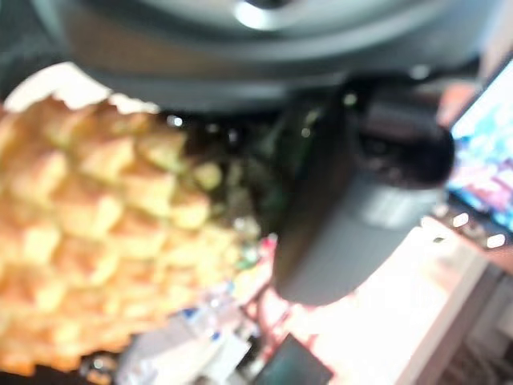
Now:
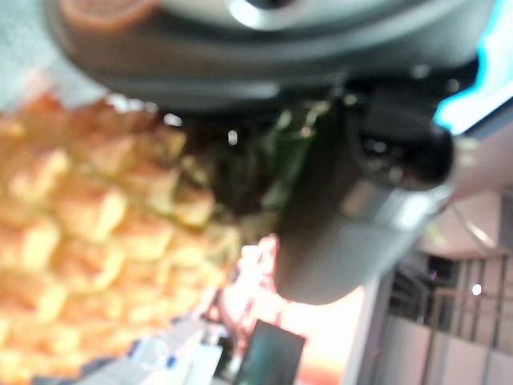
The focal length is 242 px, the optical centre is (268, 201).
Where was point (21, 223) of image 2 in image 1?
moved
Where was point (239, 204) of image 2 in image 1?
moved
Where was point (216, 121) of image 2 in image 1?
on the gripper
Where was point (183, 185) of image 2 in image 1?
moved
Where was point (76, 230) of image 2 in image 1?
moved
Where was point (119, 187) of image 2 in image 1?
moved
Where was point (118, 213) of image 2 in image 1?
moved
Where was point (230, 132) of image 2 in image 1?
moved
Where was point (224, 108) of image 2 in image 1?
on the gripper
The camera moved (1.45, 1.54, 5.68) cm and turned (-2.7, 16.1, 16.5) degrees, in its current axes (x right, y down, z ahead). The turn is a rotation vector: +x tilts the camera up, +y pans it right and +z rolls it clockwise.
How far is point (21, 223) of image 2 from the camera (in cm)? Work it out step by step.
In image 1: it moved, so can't triangulate
Estimated depth ≈ 6.8 cm
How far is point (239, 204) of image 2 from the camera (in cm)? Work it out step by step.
In image 1: it moved, so can't triangulate
Estimated depth ≈ 9.6 cm
